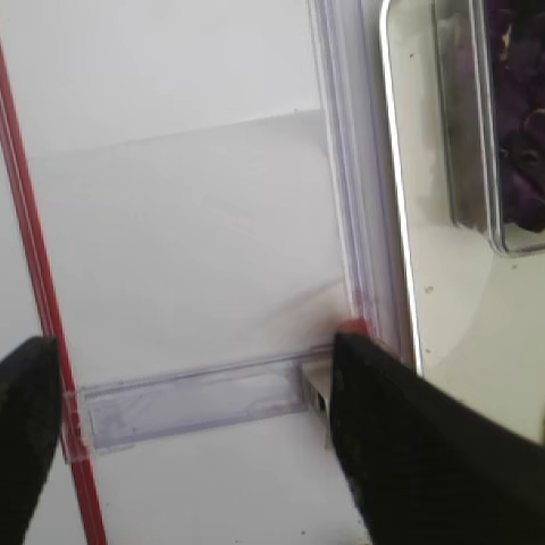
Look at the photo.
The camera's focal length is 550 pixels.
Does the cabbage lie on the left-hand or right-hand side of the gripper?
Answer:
right
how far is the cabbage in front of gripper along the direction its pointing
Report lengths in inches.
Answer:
7 inches
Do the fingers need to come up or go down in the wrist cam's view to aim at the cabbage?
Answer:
up
